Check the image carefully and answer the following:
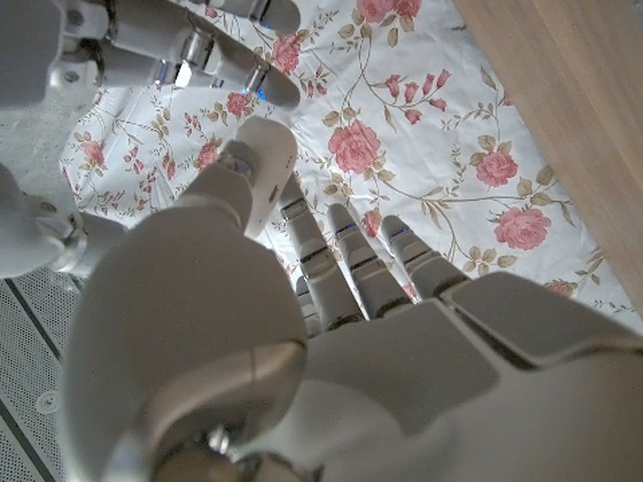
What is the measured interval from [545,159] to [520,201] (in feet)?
0.18

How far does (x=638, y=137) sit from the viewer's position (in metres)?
0.23

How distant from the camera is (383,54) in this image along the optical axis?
0.46 meters

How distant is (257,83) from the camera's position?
14.9 centimetres

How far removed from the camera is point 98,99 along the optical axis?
2.274 ft

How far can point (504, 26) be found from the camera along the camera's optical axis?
315 mm

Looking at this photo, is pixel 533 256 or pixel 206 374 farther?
pixel 533 256

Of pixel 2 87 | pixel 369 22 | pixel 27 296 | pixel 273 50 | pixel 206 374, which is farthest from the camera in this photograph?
pixel 27 296

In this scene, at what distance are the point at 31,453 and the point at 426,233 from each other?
4.472 ft

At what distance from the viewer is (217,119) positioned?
0.60 metres

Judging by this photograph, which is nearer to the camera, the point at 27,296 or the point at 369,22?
the point at 369,22

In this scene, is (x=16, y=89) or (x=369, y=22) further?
(x=369, y=22)

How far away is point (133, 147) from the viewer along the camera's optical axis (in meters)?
0.69

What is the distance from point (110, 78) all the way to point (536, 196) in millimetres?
496

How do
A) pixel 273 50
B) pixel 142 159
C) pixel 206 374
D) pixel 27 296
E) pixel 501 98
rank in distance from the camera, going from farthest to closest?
pixel 27 296
pixel 142 159
pixel 273 50
pixel 501 98
pixel 206 374

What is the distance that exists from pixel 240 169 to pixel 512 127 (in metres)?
0.44

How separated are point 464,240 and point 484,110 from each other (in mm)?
173

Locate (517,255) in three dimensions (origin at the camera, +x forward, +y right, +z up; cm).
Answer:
(45.5, 28.9, -2.0)

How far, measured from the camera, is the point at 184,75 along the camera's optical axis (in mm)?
135

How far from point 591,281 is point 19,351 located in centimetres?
159.9

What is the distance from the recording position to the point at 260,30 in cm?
52.4

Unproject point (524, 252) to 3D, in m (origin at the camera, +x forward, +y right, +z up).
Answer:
(0.452, 0.296, -0.016)

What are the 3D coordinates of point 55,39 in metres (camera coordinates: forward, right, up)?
(0.089, -0.081, 0.057)
